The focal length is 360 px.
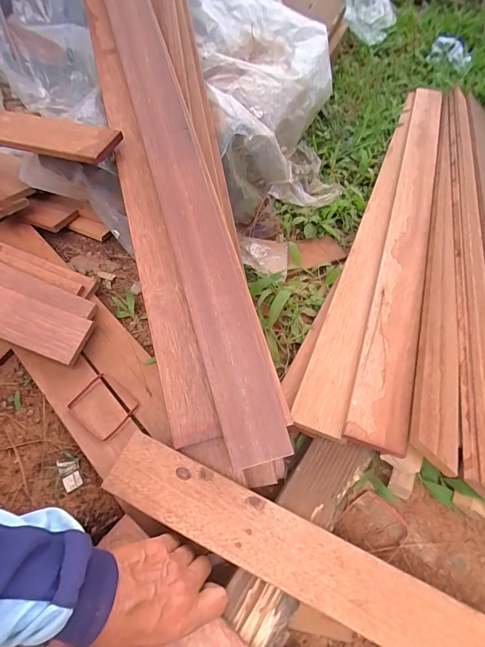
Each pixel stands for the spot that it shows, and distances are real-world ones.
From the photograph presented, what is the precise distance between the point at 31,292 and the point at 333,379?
16.65 inches

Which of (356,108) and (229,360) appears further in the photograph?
(356,108)

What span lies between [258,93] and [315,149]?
20.0cm

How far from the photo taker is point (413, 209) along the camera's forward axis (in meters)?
0.621

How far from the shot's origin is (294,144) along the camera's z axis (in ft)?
2.220

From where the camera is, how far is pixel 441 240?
0.565 m

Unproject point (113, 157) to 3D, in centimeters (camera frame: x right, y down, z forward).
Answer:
(-18.9, -24.3, 53.4)

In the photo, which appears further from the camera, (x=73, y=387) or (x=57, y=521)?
(x=73, y=387)

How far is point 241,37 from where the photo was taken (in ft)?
2.229

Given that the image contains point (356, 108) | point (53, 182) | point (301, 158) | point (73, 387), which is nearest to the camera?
point (73, 387)

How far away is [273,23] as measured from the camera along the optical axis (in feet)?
2.238

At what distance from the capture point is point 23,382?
1.658 feet

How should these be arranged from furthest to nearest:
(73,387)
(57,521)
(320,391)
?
(73,387)
(320,391)
(57,521)

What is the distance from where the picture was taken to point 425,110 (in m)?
0.875

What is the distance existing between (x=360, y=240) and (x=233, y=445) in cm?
40.2

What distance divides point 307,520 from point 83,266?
1.677 feet

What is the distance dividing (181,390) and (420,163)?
0.655 m

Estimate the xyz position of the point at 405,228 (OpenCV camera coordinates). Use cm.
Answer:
(26.3, -15.2, 58.8)

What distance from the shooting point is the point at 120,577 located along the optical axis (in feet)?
0.968

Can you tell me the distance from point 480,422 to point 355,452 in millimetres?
134

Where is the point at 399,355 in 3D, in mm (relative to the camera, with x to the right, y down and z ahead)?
(189, 38, 440)

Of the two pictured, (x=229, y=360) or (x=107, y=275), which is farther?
(x=107, y=275)

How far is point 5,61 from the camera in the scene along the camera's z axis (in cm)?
87.8
